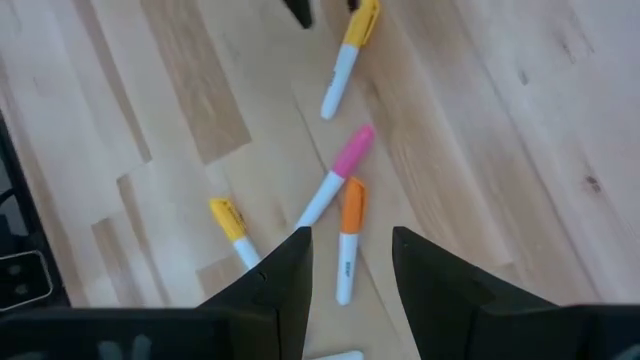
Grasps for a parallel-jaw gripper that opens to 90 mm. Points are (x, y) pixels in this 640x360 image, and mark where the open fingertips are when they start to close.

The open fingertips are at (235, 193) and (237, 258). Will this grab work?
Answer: No

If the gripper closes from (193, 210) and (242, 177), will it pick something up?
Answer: No

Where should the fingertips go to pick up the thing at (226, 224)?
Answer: [[221, 239], [253, 214]]

